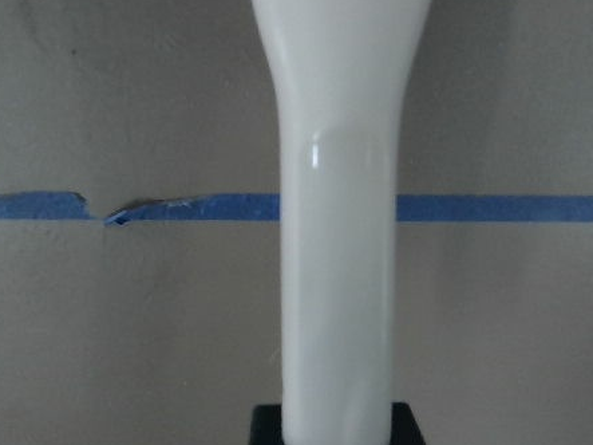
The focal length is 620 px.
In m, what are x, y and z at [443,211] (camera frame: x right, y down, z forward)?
(0.048, -0.004, 0.205)

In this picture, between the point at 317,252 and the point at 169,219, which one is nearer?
the point at 317,252

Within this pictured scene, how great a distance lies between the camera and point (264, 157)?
19.0cm

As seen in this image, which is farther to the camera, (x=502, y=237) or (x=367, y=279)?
(x=502, y=237)

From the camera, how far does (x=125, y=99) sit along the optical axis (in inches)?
7.01

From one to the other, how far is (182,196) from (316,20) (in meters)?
0.083

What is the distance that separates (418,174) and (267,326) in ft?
0.251

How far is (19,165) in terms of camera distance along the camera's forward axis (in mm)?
186

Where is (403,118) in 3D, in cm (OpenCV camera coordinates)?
(3.2, -3.1, 18.7)

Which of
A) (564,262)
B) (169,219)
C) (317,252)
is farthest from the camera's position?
(564,262)

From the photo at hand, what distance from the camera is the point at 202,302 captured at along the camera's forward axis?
0.216 m

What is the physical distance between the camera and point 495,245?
8.40 inches

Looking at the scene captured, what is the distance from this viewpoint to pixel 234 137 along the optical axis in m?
0.186

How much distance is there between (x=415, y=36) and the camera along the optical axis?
0.464ft

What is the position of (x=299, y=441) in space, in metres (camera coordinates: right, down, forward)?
(0.001, 0.049, 0.139)

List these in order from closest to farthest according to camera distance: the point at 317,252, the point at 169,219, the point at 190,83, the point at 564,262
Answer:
the point at 317,252
the point at 190,83
the point at 169,219
the point at 564,262

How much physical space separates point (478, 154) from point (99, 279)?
0.130 metres

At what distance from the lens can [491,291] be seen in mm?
223

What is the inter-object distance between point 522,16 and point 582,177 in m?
0.059

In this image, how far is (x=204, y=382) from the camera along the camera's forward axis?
0.772ft

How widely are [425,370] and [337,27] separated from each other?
0.153 meters

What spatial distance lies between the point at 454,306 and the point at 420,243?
3.1cm

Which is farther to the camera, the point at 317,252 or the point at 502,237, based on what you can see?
the point at 502,237
